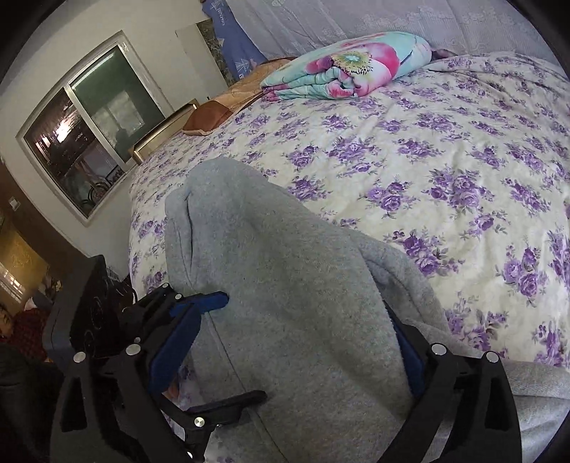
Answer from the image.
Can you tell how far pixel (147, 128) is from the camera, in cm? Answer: Around 132.7 cm.
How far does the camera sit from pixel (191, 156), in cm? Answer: Around 56.1 cm.
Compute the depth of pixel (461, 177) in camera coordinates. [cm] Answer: The depth is 17.7 cm.
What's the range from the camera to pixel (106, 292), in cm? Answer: 12.5 cm from the camera.
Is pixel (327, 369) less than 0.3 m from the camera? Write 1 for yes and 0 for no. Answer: 1
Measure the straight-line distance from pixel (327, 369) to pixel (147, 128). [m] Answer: Close to 1.943 m.
